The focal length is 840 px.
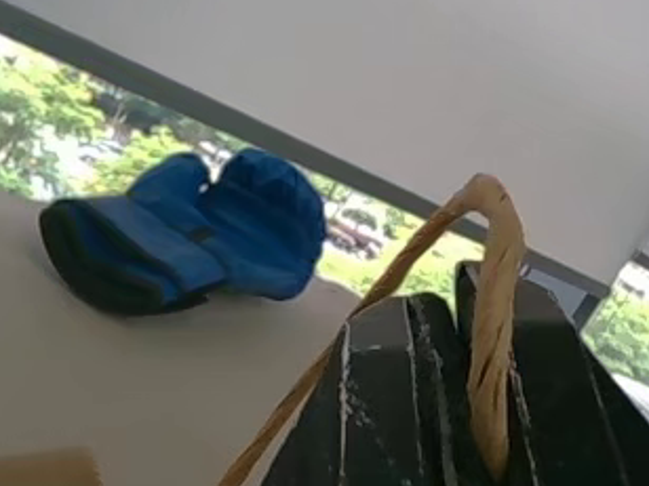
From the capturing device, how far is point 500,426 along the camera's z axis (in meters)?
0.063

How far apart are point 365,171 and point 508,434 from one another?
1.032 meters

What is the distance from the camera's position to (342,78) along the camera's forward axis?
99.9cm

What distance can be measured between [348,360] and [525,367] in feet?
0.050

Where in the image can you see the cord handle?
[492,293]

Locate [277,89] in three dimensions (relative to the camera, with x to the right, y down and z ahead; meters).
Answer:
(-0.053, -0.175, 0.959)

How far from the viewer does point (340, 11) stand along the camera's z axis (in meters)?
0.954

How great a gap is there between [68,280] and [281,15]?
474 mm

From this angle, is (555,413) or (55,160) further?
(55,160)

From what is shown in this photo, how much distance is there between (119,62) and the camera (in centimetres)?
84.4

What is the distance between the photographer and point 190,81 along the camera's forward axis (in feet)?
2.954

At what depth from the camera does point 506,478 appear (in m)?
0.060

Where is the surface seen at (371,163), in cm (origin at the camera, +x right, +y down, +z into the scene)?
(6.2, -10.4, 108.3)

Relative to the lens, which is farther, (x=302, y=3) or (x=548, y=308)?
(x=302, y=3)

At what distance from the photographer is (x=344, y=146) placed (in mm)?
1047

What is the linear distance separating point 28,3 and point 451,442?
798 mm

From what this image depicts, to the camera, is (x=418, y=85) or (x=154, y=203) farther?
(x=418, y=85)

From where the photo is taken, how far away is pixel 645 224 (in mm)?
1481
